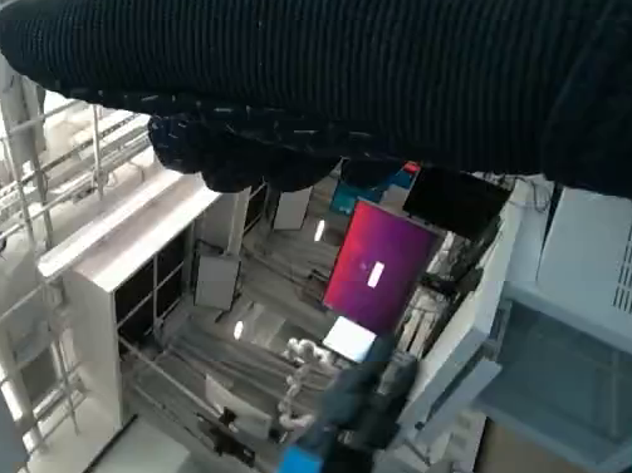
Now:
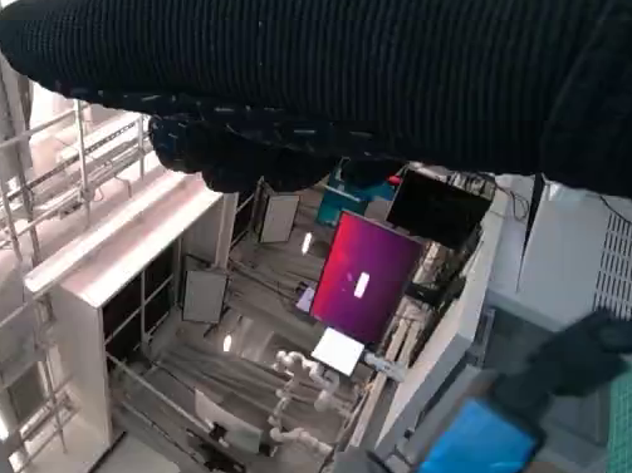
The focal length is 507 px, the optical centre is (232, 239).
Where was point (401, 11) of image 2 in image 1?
on the gripper
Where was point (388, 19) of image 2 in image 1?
on the gripper
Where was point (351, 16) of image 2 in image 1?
on the gripper
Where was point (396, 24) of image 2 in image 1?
on the gripper
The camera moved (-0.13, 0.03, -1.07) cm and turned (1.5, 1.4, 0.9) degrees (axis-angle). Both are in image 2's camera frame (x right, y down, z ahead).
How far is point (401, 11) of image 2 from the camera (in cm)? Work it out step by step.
In image 1: it moves with the camera, so can't triangulate
Estimated depth ≈ 6.7 cm
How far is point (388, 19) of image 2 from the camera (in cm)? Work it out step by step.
In image 1: it moves with the camera, so can't triangulate
Estimated depth ≈ 6.8 cm
